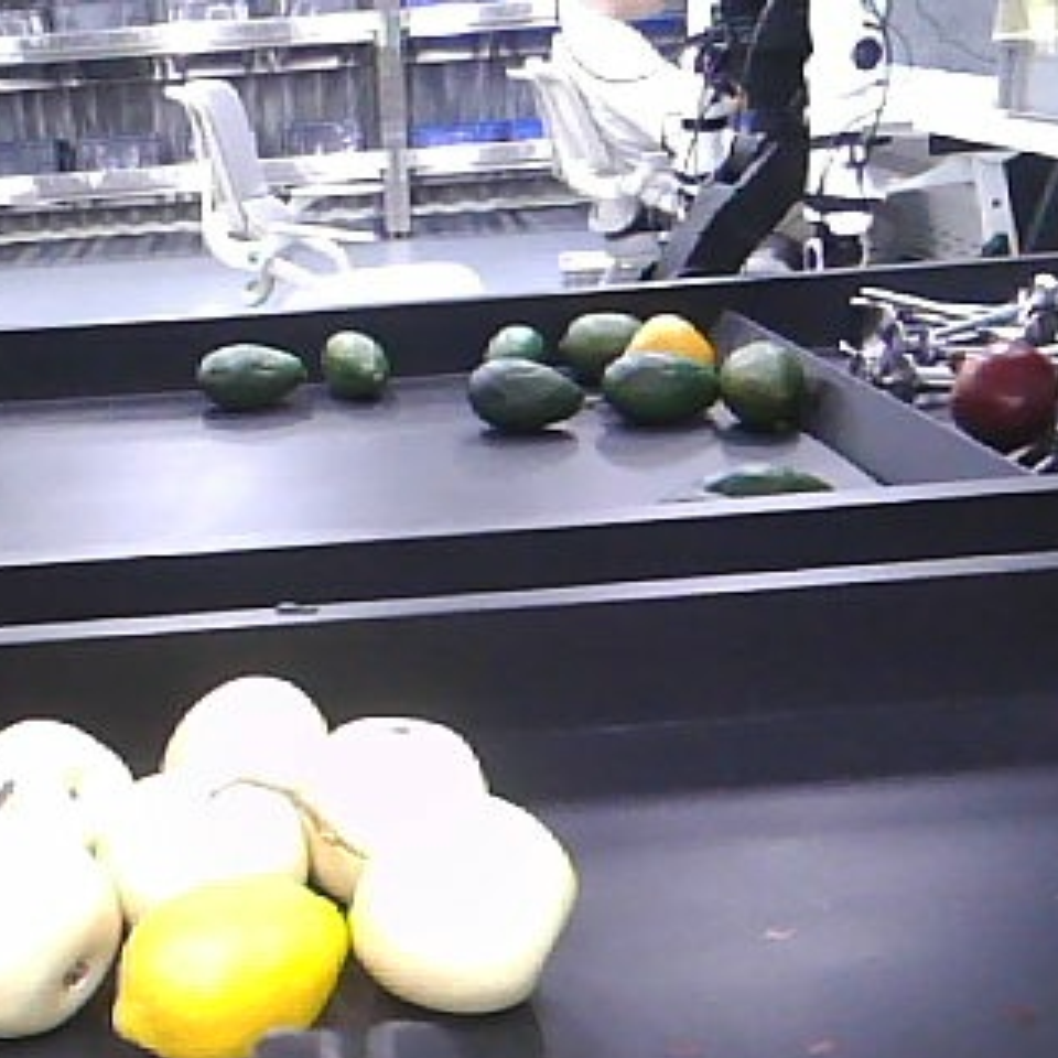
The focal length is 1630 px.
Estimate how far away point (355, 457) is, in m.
1.34
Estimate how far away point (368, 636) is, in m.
0.82
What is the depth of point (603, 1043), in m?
0.60
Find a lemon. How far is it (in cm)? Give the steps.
Location: (233, 960)
Edge pixels: (120, 972), (338, 972)
Span in the image = 338 - 120 = 218 px
Actual span: about 7.9 cm
Distance from the camera = focal length * actual span / span in the image = 1630 * 7.9 / 218 = 59.1 cm
